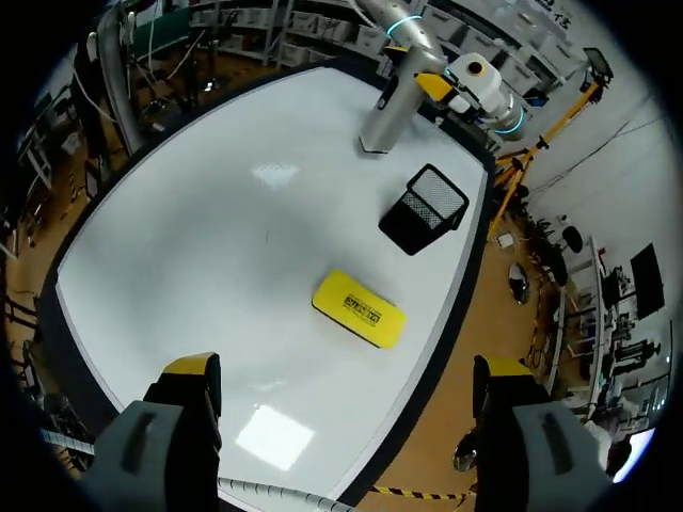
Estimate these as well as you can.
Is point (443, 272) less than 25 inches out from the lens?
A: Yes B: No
A

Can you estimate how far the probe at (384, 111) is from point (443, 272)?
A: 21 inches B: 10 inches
B

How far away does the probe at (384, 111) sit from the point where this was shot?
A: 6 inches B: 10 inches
B

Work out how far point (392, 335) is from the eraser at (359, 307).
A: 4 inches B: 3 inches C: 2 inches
C

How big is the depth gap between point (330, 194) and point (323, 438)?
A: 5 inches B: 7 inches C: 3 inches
A

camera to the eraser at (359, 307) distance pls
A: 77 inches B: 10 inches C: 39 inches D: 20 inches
B

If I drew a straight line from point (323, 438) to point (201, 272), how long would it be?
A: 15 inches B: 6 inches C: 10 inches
C

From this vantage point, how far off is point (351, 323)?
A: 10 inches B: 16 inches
A

